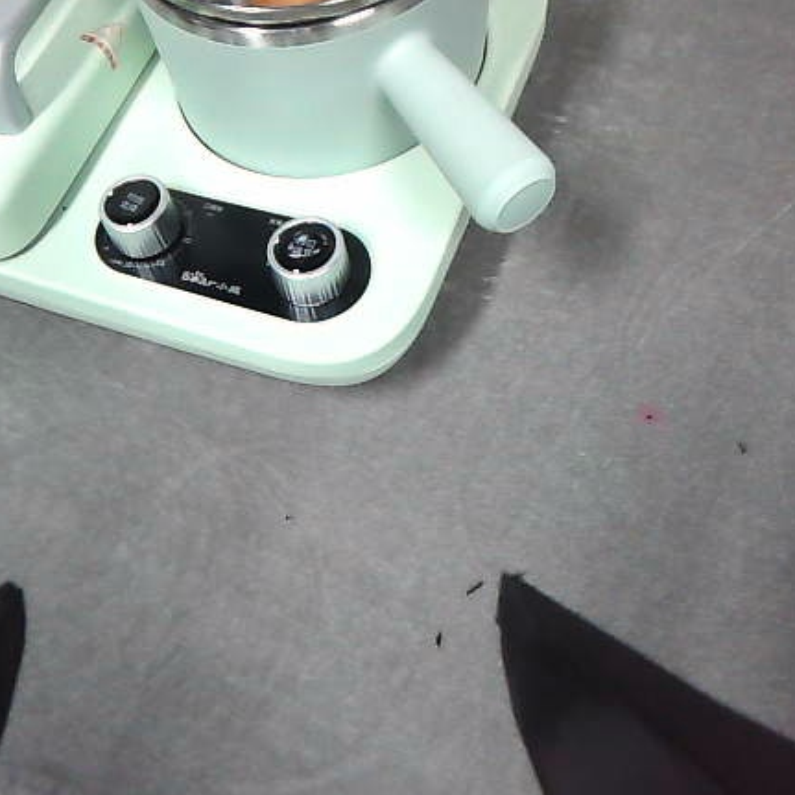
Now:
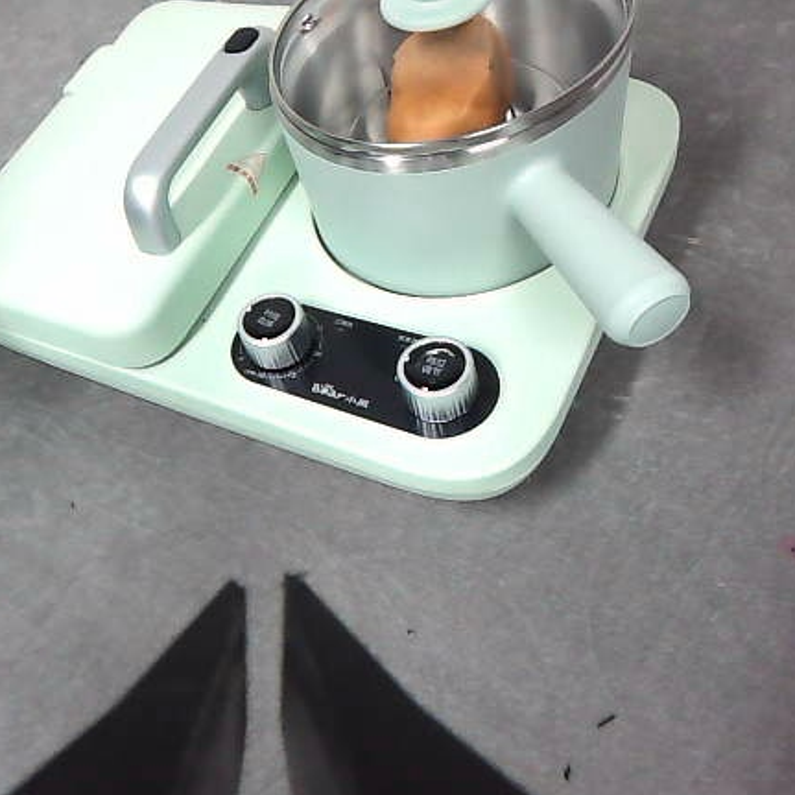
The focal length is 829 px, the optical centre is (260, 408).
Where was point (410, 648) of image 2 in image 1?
[288, 533]
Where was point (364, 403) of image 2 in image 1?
[235, 289]
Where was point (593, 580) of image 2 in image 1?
[462, 456]
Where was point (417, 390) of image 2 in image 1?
[289, 273]
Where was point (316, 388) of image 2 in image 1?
[186, 276]
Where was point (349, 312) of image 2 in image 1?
[217, 195]
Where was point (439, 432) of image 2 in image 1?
[312, 316]
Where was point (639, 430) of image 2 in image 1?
[507, 310]
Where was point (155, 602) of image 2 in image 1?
[29, 507]
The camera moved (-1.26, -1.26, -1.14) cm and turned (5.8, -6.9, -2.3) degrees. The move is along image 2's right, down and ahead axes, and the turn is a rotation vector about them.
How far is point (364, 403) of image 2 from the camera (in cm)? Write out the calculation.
Same point in image 1: (235, 289)
Lens distortion: small
With the camera's turn undone = (235, 289) rotated by (-5.8, 6.9, 2.3) degrees = (338, 375)
Parallax in y = 375 - 403 = -28 px
Pixels from centre = 375 - 408 = -33 px
Depth = (focal length * move down - pixels from centre * move ahead) / parallax = (829 * (-1.26) - (-33) * (-1.14)) / (-28) = (-1044.54 - 37.62) / (-28) = -1082.16 / (-28) = 38.6 cm
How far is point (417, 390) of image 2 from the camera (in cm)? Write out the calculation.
Same point in image 1: (289, 273)
Lens distortion: small
With the camera's turn undone = (289, 273) rotated by (-5.8, 6.9, 2.3) degrees = (393, 360)
Parallax in y = 360 - 390 = -30 px
Pixels from centre = 360 - 408 = -48 px
Depth = (focal length * move down - pixels from centre * move ahead) / parallax = (829 * (-1.26) - (-48) * (-1.14)) / (-30) = (-1044.54 - 54.72) / (-30) = -1099.26 / (-30) = 36.6 cm
